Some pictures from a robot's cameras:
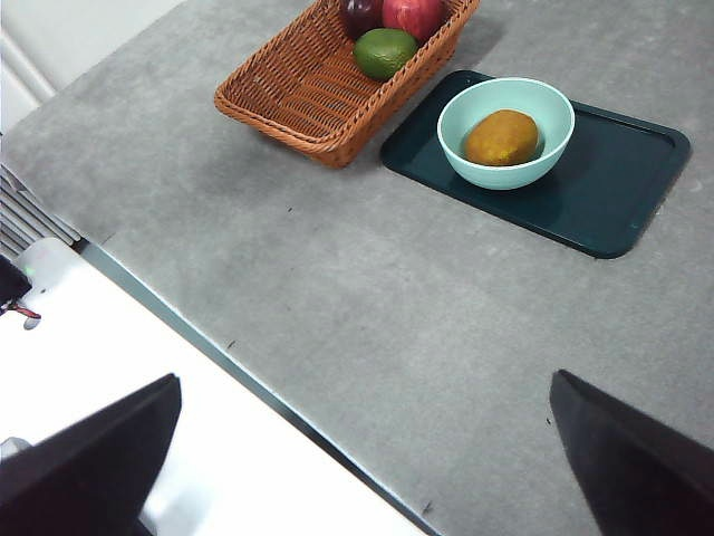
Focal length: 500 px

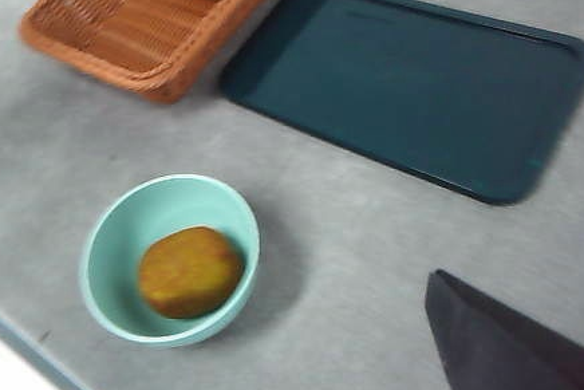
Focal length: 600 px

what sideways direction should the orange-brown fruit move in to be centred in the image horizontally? right
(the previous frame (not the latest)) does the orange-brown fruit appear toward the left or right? right
